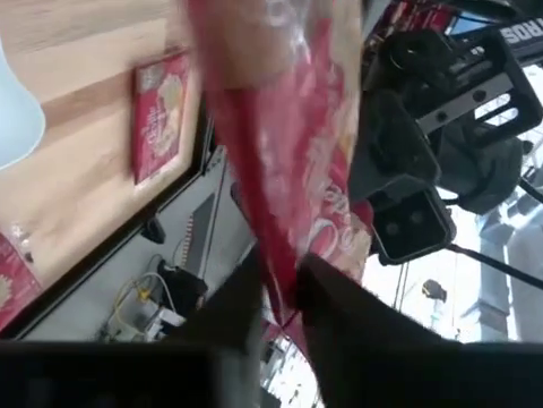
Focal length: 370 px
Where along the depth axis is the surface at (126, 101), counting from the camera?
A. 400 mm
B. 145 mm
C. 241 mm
A
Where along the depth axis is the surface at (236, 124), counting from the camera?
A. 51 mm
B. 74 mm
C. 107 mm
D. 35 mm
B
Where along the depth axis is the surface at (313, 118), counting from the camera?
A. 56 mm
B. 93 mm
B
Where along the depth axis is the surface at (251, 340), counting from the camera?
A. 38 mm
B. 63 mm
B
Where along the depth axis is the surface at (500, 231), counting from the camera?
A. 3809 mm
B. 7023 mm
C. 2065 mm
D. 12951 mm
A
